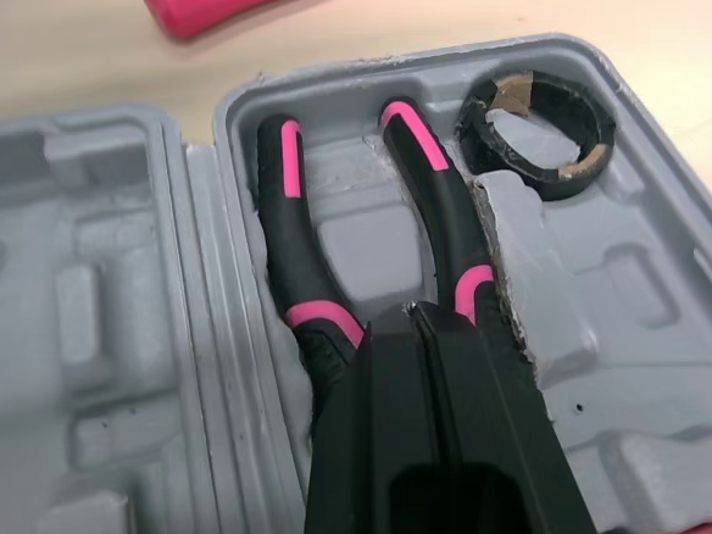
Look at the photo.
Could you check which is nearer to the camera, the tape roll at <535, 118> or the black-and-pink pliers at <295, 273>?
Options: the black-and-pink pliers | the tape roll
the black-and-pink pliers

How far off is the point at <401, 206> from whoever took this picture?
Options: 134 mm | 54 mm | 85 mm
134 mm

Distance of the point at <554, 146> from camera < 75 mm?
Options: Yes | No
No

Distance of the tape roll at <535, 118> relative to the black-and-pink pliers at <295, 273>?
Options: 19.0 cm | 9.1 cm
9.1 cm

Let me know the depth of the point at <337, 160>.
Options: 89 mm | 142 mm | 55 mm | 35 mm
142 mm

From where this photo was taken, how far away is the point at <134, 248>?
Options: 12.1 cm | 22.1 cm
12.1 cm

